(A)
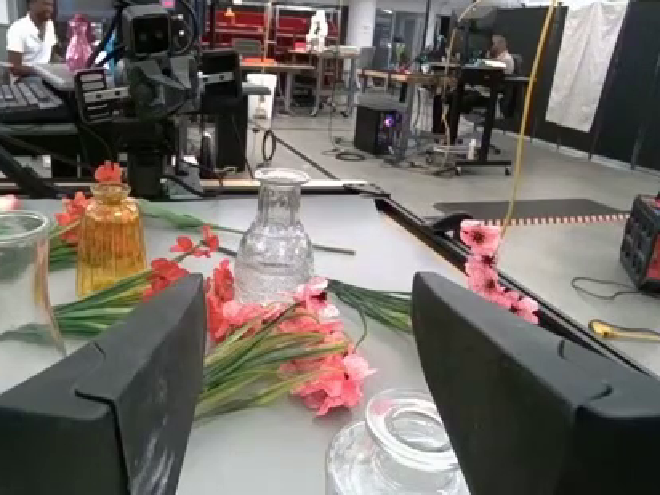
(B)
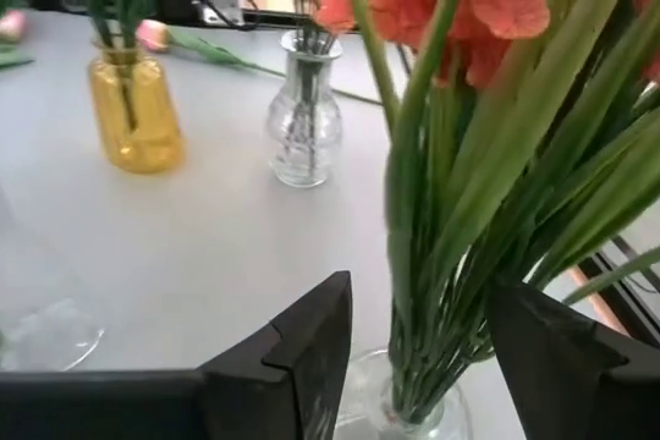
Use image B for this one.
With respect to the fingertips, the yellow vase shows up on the left side of the frame.
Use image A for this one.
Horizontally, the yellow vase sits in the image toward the left.
